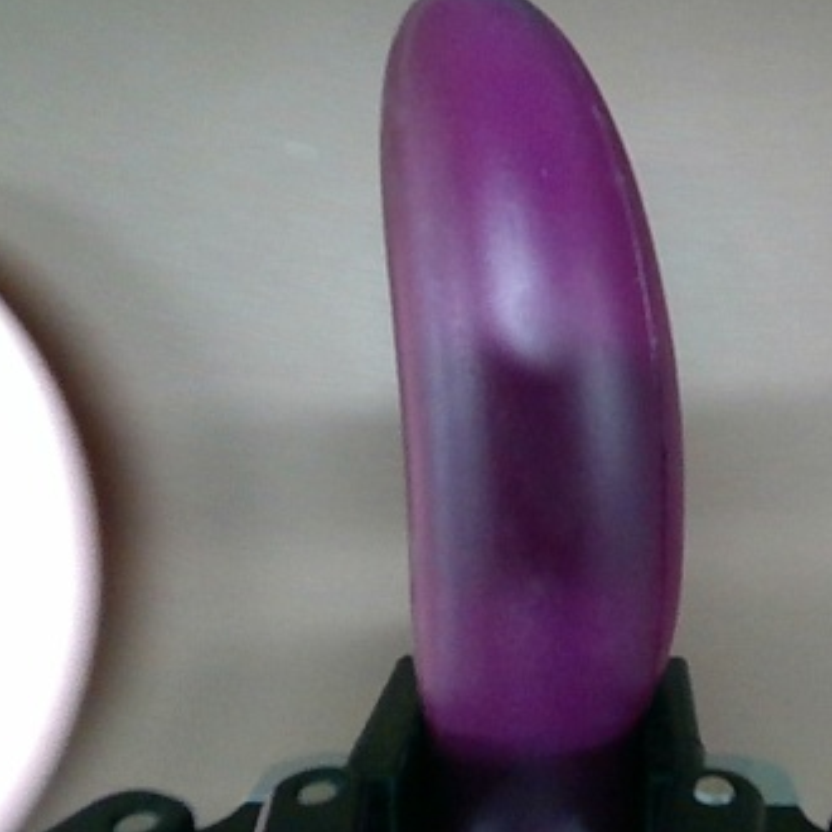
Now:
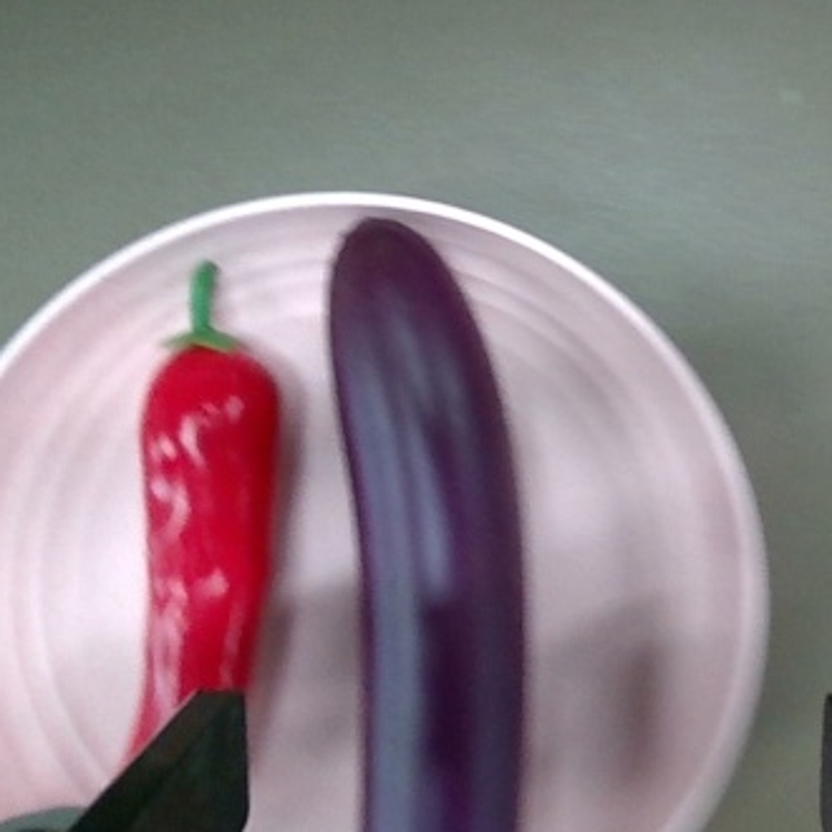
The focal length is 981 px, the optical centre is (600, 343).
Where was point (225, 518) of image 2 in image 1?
out of view
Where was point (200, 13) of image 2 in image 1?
out of view
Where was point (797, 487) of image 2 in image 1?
[215, 558]
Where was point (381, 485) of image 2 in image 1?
out of view
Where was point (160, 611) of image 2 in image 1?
out of view
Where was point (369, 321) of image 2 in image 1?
out of view
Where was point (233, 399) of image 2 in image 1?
out of view
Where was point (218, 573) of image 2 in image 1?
out of view
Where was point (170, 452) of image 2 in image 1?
out of view
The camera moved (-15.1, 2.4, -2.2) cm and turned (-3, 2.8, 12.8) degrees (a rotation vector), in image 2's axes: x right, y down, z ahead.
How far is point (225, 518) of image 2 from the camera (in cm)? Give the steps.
Same point in image 1: out of view, so can't triangulate
Depth by eye ~ 22.6 cm
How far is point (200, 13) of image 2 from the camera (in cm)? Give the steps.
Same point in image 1: out of view, so can't triangulate
Depth by eye ~ 25.0 cm
